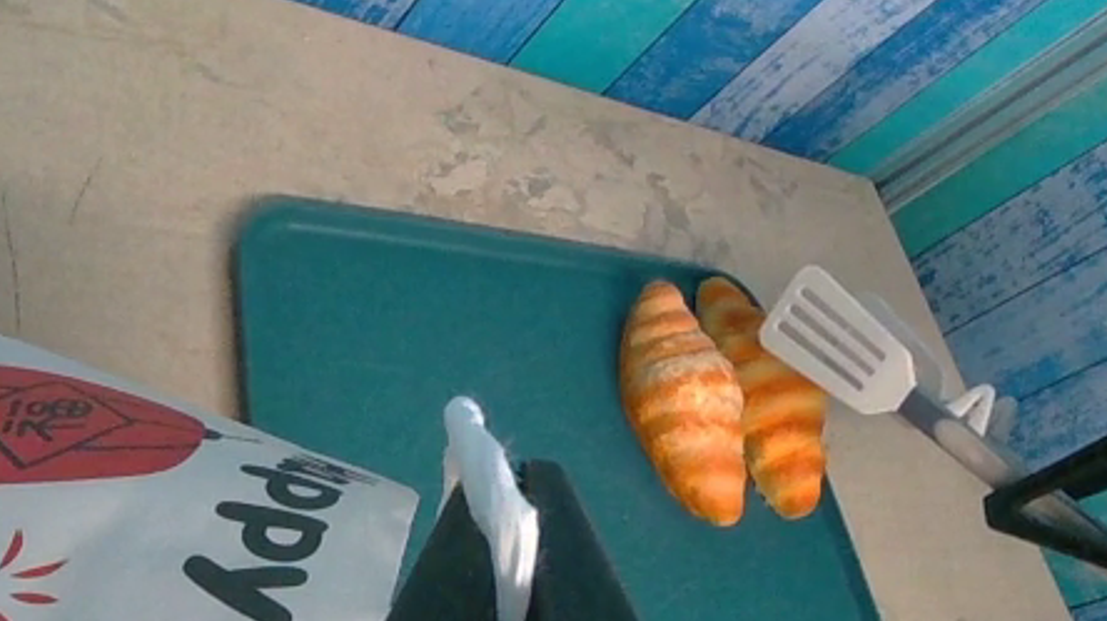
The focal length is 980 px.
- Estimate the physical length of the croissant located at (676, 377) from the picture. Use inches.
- 5.1 in.
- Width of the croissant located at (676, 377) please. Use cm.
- 6.1 cm.
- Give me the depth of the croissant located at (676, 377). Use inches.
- 21.0 in.
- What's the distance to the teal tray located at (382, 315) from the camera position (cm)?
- 48.9 cm.
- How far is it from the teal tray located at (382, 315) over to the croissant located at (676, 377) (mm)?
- 166 mm.
